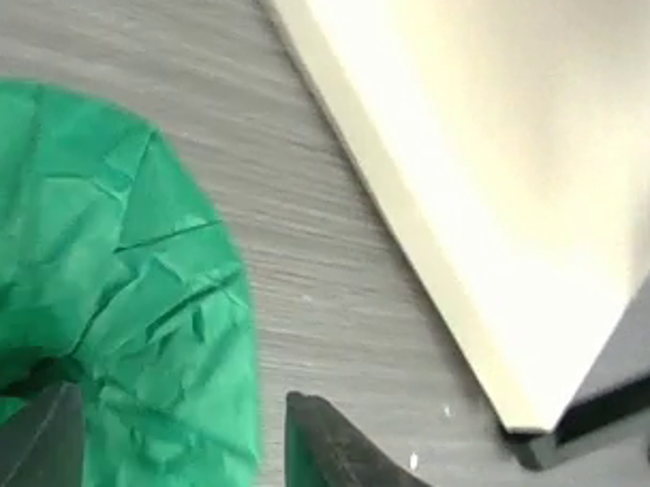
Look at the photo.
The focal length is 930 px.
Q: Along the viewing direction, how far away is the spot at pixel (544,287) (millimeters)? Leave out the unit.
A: 419
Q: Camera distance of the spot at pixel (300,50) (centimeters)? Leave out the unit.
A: 34.9
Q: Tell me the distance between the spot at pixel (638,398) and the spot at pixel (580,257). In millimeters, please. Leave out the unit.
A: 69
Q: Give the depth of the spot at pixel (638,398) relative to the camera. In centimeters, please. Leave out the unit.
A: 43.6
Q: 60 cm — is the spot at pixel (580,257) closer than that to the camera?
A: yes
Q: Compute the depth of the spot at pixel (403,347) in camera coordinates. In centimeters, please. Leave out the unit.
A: 40.6
